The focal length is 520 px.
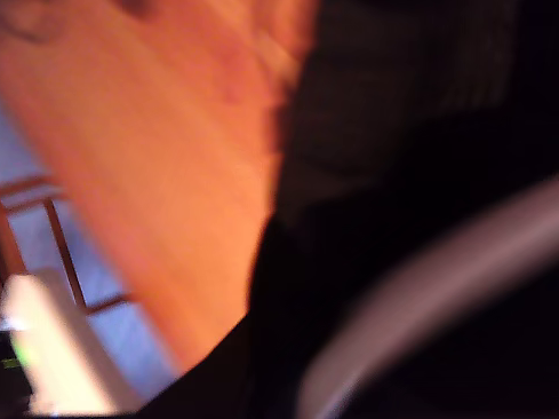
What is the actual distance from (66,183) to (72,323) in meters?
0.101

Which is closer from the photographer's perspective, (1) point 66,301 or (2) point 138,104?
(2) point 138,104

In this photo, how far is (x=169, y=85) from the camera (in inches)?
9.57

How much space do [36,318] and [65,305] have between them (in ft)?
0.091

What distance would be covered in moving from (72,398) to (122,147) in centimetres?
19.5

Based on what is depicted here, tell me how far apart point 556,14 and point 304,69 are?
0.083m

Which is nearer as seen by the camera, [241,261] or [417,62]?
[417,62]

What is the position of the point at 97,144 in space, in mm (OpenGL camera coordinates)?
(-103, 37, -295)

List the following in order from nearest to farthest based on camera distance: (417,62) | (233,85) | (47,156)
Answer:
1. (417,62)
2. (233,85)
3. (47,156)

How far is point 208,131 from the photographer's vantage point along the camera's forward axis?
23.2cm

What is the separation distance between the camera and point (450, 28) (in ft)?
0.482

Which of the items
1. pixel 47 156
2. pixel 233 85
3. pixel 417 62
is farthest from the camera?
pixel 47 156

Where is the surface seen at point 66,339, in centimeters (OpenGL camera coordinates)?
(-14.5, -8.8, -35.6)

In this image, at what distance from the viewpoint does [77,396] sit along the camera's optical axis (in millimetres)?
360

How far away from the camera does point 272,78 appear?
20.2cm

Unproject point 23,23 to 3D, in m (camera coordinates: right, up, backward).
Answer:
(-0.161, 0.117, -0.326)

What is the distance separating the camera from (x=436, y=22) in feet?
0.490

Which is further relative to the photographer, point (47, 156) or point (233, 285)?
point (47, 156)

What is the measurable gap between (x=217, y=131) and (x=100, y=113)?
0.095 metres

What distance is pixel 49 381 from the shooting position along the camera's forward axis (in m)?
0.377

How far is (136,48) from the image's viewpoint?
25.5 cm

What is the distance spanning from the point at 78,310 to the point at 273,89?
0.809 feet

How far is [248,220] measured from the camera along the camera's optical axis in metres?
0.223
